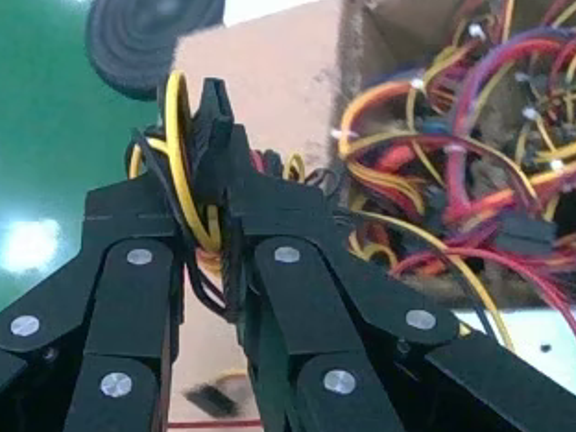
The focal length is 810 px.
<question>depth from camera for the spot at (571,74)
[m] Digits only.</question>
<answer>0.433</answer>
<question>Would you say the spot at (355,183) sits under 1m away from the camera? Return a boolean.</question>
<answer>true</answer>
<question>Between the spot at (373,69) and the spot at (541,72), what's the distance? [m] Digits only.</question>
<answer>0.117</answer>
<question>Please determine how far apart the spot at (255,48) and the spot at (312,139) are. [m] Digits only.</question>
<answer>0.086</answer>
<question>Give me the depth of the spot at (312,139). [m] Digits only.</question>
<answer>0.485</answer>
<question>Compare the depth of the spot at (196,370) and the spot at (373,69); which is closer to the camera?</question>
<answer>spot at (196,370)</answer>
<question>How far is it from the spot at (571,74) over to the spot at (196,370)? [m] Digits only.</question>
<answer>0.251</answer>
